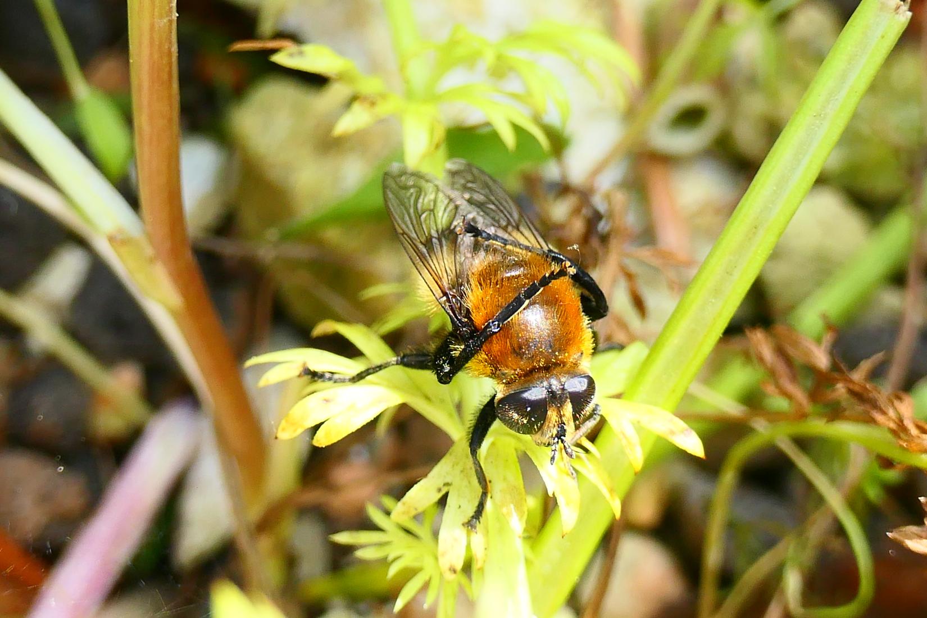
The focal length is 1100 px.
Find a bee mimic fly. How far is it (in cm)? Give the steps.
Pixel: (498, 307)
Edges: (400, 165), (570, 457)
Span in pixels = √((570 − 400)² + (457 − 165)²) = 338 px
Actual span ≈ 1.4 cm
Distance from the camera = focal length × actual span ÷ span in pixels = 1100 × 1.4 ÷ 338 = 4.6 cm
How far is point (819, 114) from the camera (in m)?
0.040
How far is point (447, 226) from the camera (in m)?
0.046
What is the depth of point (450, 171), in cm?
4.9
